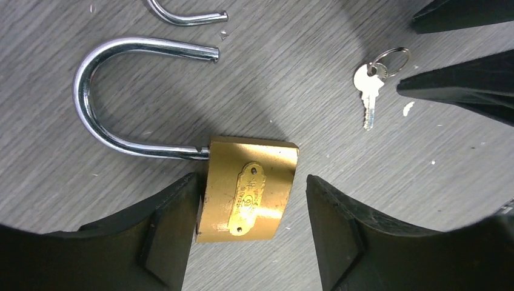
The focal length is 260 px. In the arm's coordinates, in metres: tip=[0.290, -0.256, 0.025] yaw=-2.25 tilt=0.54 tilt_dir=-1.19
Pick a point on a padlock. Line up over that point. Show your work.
Padlock: pixel (252, 163)
Spot straight below the gripper: (251, 178)
Gap right in the picture ≈ -0.002 m
Gap up in the picture ≈ 0.015 m
Picture right, in the arm's axes = (cos(yaw), sin(yaw)) = (cos(-2.25), sin(-2.25)) = (-0.628, -0.778)
Picture up, in the arm's axes = (-sin(yaw), cos(yaw)) = (0.778, -0.628)
Move = gap right × picture right + gap up × picture up = -0.002 × (-0.628, -0.778) + 0.015 × (0.778, -0.628) = (0.013, -0.008) m
Goal = tip + move = (0.290, -0.256) + (0.013, -0.008) = (0.303, -0.264) m
Length of the move = √(0.013² + (-0.008)²) = 0.015 m
Lined up already (within 0.02 m)? 0.015 < 0.02, so yes
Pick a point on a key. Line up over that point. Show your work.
Key: pixel (368, 84)
Spot straight below the gripper: (251, 178)
Gap right in the picture ≈ 0.076 m
Gap up in the picture ≈ 0.049 m
Picture right, in the arm's axes = (cos(yaw), sin(yaw)) = (cos(-2.25), sin(-2.25)) = (-0.628, -0.778)
Picture up, in the arm's axes = (-sin(yaw), cos(yaw)) = (0.778, -0.628)
Move = gap right × picture right + gap up × picture up = 0.076 × (-0.628, -0.778) + 0.049 × (0.778, -0.628) = (-0.010, -0.090) m
Goal = tip + move = (0.290, -0.256) + (-0.010, -0.090) = (0.280, -0.346) m
Length of the move = √((-0.010)² + (-0.090)²) = 0.091 m
Lined up already (within 0.02 m)? 0.091 ≥ 0.02, so no
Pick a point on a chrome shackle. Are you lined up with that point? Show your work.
Chrome shackle: pixel (165, 48)
Spot straight below the gripper: (251, 178)
Gap right in the picture ≈ -0.038 m
Gap up in the picture ≈ 0.069 m
Picture right, in the arm's axes = (cos(yaw), sin(yaw)) = (cos(-2.25), sin(-2.25)) = (-0.628, -0.778)
Picture up, in the arm's axes = (-sin(yaw), cos(yaw)) = (0.778, -0.628)
Move = gap right × picture right + gap up × picture up = -0.038 × (-0.628, -0.778) + 0.069 × (0.778, -0.628) = (0.078, -0.014) m
Goal = tip + move = (0.290, -0.256) + (0.078, -0.014) = (0.368, -0.270) m
Length of the move = √(0.078² + (-0.014)²) = 0.079 m
Lined up (within 0.02 m)? 0.079 ≥ 0.02, so no
